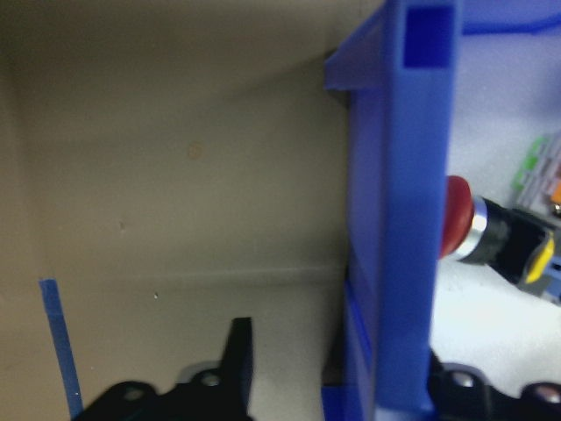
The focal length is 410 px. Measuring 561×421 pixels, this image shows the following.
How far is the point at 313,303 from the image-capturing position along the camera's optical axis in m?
0.233

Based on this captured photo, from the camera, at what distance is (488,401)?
100 millimetres

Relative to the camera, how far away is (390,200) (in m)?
0.080

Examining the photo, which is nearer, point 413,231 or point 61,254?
point 413,231

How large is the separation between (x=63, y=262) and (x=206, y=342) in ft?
0.305

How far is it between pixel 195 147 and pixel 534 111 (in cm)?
17.1

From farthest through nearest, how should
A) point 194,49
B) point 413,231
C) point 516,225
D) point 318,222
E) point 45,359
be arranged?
point 45,359, point 318,222, point 194,49, point 516,225, point 413,231

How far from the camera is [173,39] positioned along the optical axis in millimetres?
199

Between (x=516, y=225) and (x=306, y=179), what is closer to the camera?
(x=516, y=225)

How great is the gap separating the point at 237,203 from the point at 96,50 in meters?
0.104

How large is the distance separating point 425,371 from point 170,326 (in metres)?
0.179

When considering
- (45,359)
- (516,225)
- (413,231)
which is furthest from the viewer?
(45,359)

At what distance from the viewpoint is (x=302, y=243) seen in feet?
0.737

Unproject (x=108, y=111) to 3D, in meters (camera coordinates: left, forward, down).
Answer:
(0.090, 0.208, -0.051)

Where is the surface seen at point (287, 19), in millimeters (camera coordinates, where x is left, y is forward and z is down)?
(-2, 197, -93)

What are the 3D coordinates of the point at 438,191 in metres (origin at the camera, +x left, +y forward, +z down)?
(-0.030, 0.078, -0.004)

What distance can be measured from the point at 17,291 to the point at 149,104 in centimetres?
13.4

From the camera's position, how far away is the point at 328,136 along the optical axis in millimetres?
210

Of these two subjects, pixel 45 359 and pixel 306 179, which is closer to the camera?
pixel 306 179

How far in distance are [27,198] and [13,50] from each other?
0.249 ft

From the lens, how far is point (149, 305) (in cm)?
23.5

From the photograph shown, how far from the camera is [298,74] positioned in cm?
20.3

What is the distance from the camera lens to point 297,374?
0.245 metres
